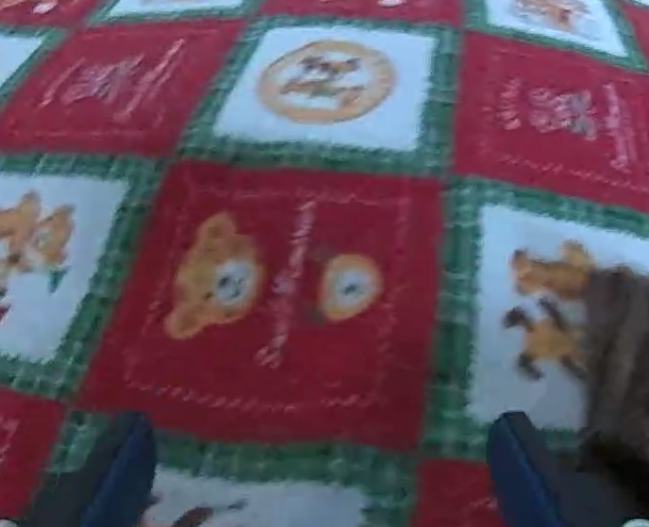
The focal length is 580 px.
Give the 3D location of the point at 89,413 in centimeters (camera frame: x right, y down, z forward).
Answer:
(-6.4, 4.1, 14.4)

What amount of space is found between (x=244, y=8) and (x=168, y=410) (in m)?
0.206

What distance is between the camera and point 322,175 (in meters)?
0.195

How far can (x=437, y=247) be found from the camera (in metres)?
0.176

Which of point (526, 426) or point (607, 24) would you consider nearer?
point (526, 426)

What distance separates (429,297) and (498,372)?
0.030m

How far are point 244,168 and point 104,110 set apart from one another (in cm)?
7.4

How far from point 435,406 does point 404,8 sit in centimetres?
20.0

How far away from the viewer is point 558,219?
7.26 inches

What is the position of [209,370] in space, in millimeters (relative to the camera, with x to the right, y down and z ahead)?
(-31, 29, 153)

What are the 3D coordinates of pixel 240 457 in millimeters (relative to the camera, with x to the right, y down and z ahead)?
(-21, 48, 137)

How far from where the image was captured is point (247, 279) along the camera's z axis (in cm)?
17.1

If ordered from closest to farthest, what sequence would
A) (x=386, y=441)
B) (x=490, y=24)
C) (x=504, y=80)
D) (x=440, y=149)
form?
(x=386, y=441) → (x=440, y=149) → (x=504, y=80) → (x=490, y=24)

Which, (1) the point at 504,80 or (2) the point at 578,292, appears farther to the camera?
(1) the point at 504,80

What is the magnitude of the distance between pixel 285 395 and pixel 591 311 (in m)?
0.088

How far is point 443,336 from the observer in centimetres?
15.8

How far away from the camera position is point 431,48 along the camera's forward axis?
0.239 meters

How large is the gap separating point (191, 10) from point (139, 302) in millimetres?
174

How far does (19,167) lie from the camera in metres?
0.203

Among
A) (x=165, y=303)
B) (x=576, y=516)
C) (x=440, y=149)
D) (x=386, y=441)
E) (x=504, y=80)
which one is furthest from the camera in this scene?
(x=504, y=80)

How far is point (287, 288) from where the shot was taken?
0.169 metres

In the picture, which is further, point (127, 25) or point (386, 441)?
point (127, 25)

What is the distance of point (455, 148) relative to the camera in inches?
7.95
